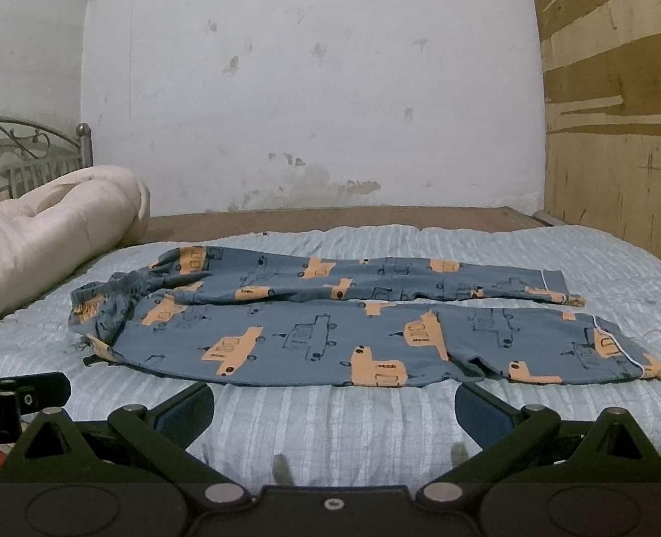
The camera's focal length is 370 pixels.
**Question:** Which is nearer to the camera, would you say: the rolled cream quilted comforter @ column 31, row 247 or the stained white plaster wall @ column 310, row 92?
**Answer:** the rolled cream quilted comforter

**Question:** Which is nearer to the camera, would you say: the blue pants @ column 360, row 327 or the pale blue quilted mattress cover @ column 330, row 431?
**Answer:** the pale blue quilted mattress cover

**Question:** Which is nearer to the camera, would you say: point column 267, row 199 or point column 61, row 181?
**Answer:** point column 61, row 181

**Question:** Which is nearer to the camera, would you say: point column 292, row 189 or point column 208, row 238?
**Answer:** point column 208, row 238

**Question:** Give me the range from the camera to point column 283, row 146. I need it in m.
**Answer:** about 1.57 metres

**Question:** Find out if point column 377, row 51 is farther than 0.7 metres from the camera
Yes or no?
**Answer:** yes

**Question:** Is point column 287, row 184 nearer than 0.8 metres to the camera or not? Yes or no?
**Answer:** no

